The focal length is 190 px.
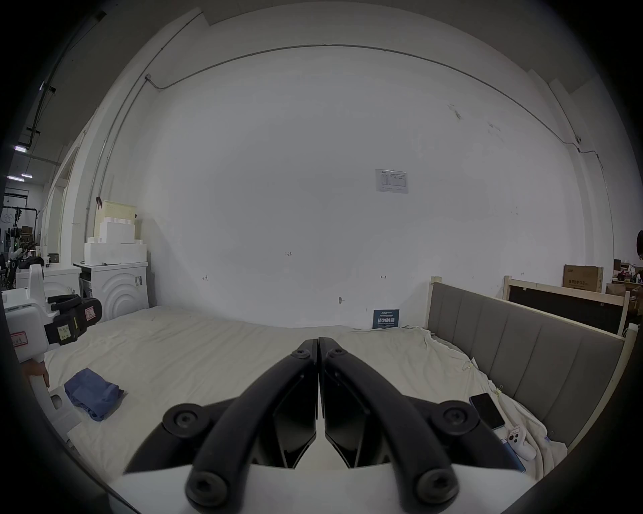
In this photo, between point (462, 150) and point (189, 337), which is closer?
point (189, 337)

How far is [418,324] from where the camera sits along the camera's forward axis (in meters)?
1.170

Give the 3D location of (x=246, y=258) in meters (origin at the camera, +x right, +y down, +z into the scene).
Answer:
(-0.507, 0.007, 1.222)

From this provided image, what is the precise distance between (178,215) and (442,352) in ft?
6.486

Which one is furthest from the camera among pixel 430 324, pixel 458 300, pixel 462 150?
pixel 462 150

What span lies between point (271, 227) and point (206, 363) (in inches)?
34.79

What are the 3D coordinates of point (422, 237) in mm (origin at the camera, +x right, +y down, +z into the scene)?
(675, -136, 1164)

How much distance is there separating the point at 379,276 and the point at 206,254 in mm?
1231

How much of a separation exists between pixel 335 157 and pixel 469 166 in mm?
1114

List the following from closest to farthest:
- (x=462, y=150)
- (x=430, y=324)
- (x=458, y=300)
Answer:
(x=458, y=300) → (x=430, y=324) → (x=462, y=150)

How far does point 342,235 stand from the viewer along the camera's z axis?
119.0 cm

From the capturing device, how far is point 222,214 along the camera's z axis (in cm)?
122.6

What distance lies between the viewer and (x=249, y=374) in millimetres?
594

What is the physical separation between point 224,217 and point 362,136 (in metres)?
1.148

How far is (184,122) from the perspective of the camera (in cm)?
123.0

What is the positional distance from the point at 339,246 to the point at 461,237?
917 millimetres

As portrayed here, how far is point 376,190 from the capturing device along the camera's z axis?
3.850 feet

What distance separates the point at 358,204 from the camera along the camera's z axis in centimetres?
118.1

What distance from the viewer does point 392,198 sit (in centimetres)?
116.9

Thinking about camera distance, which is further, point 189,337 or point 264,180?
point 264,180

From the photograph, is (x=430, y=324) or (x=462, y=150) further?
(x=462, y=150)

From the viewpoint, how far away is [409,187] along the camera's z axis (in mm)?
1161

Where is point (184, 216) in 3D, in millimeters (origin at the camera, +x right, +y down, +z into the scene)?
(-1099, -330, 1244)
